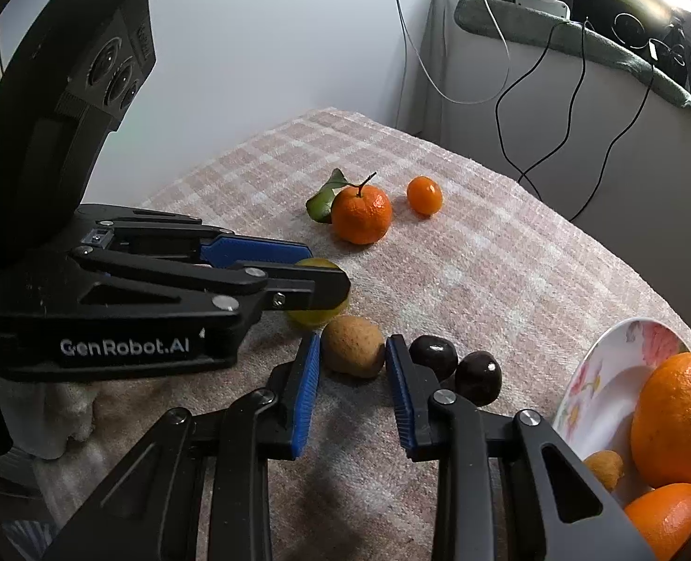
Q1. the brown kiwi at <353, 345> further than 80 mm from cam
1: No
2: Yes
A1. 2

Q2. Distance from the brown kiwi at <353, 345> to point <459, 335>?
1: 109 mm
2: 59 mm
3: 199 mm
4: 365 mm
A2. 2

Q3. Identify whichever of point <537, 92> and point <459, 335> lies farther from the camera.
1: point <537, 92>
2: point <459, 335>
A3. 1

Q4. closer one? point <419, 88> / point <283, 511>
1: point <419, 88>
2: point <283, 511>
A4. 2

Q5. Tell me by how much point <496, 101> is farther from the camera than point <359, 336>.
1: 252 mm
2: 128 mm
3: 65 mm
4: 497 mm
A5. 1

